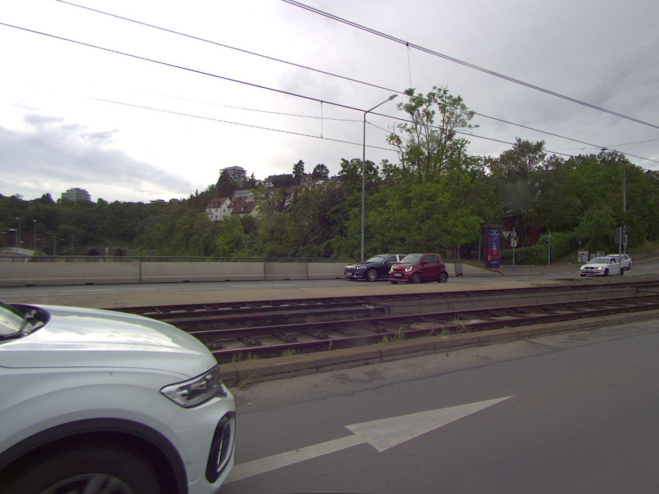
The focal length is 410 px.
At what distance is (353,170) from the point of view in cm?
5054

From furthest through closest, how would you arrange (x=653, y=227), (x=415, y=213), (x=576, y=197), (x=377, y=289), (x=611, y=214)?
(x=653, y=227) > (x=576, y=197) > (x=611, y=214) > (x=415, y=213) > (x=377, y=289)

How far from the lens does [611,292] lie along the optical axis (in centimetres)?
1572

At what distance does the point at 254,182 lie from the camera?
65.7 m

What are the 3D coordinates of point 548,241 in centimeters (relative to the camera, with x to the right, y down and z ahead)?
(2871, -73, 5315)

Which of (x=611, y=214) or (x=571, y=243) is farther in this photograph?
(x=571, y=243)

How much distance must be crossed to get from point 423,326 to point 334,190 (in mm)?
38578

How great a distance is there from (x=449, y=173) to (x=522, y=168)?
28860 mm

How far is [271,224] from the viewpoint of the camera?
2470 inches

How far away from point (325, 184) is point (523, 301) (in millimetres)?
38851

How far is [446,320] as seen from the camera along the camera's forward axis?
8.57 metres

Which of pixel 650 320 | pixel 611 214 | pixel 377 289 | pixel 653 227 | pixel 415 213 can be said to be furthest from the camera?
pixel 653 227

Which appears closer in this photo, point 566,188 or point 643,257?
point 643,257

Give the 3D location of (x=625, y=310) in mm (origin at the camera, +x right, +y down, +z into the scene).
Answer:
(6822, 1398, 9334)

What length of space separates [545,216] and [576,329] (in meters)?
72.5

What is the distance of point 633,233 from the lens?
6063 cm

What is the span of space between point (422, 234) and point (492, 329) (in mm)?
23809

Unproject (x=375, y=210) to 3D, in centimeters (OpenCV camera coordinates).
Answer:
(452, -340, 3996)

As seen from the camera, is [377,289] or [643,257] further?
[643,257]

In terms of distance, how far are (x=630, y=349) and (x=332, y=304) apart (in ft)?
21.4

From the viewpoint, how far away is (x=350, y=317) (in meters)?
8.45

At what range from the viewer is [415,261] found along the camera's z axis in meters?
20.1

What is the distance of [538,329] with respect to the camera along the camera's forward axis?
7412 millimetres
